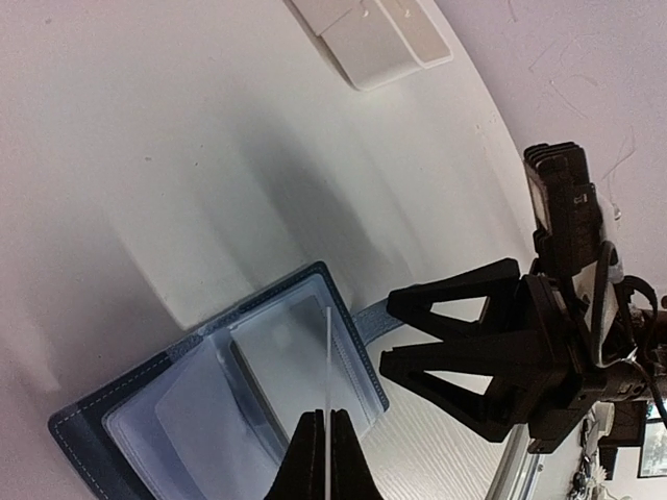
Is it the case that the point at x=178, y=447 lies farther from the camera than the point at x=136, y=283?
no

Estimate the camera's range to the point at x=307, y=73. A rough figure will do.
0.23 metres

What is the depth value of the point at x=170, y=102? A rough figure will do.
0.16 metres

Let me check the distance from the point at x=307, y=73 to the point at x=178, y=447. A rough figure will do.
0.24 metres

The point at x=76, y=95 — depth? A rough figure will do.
0.13 metres

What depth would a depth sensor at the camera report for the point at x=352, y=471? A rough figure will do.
0.06 metres

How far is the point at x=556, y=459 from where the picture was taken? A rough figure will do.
0.42 metres

